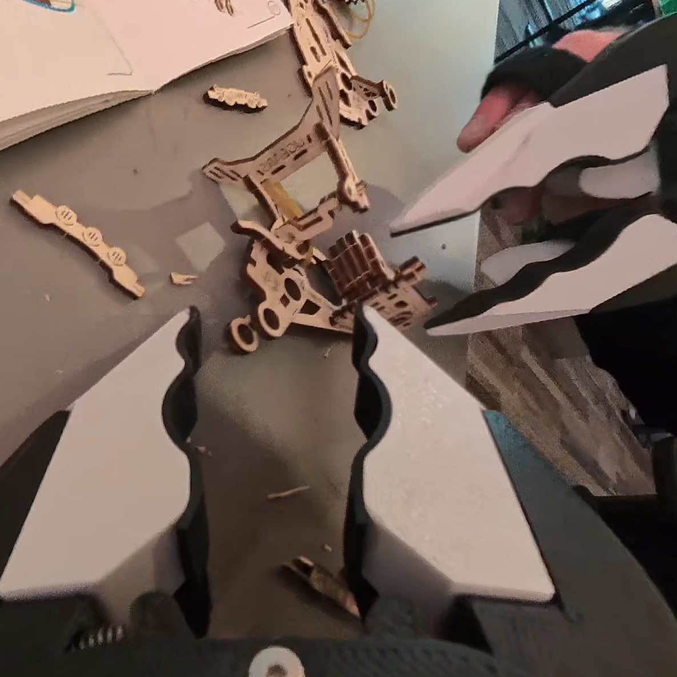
<question>Could you estimate how far the spot at (288, 342) is from the camera?
[a] 0.086 metres [b] 0.185 metres</question>
<answer>[b] 0.185 metres</answer>
<question>If I'm looking through this camera, how far away is the spot at (396, 116)?
[a] 0.079 metres [b] 0.587 metres [c] 0.154 metres [d] 0.301 metres</question>
<answer>[d] 0.301 metres</answer>
<question>Which lies at the greater depth: the spot at (320, 8) or the spot at (566, 553)?
[a] the spot at (320, 8) [b] the spot at (566, 553)</question>
<answer>[a] the spot at (320, 8)</answer>
<question>Has the spot at (73, 215) got more than 0.079 metres of space between it and the camera?
[a] No [b] Yes</question>
<answer>[b] Yes</answer>
<question>Could you figure out which of the spot at (384, 538) and the spot at (15, 213) is farther away?
[a] the spot at (384, 538) [b] the spot at (15, 213)</question>
<answer>[b] the spot at (15, 213)</answer>
